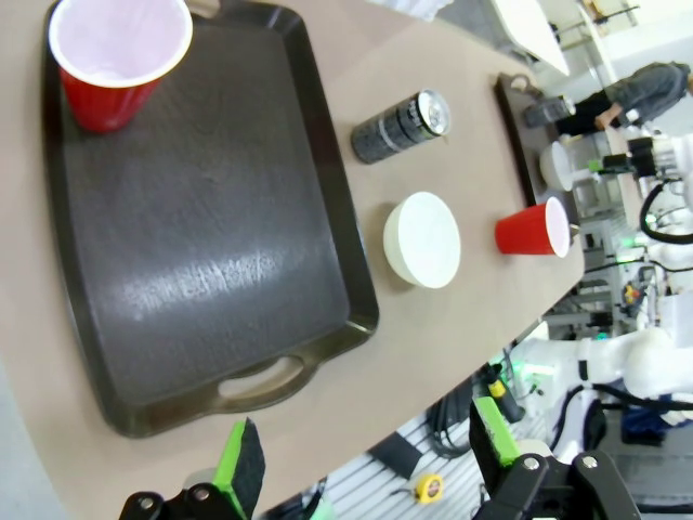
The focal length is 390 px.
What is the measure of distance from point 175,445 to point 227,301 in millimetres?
140

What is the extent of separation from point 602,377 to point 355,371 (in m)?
0.70

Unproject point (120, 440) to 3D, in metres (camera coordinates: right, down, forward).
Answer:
(-0.181, 0.143, 0.272)

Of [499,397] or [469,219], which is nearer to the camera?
[469,219]

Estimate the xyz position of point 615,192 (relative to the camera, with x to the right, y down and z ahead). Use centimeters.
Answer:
(195.1, -53.6, 224.8)

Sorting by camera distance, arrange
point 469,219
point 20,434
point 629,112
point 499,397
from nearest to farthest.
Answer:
point 20,434
point 469,219
point 499,397
point 629,112

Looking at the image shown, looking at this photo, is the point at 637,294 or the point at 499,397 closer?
the point at 499,397

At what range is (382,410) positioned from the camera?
0.44 metres

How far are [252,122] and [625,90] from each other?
2.08 m

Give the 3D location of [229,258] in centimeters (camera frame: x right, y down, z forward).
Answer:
(-10.1, -0.9, 35.3)

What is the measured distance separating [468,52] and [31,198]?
0.76 meters

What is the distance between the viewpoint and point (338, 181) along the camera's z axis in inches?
16.08

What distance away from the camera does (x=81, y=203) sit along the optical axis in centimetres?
27.1

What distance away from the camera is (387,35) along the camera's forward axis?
529mm

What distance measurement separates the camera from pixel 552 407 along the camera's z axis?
945 millimetres

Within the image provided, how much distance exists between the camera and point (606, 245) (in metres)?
1.98

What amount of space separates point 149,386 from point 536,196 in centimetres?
73.2

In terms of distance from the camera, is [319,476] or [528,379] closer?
[319,476]

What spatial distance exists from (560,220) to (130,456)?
646mm

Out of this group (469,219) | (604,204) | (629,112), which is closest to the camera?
(469,219)

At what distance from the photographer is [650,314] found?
192.2 cm

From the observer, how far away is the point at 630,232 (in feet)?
6.56

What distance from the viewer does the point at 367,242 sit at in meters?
0.45
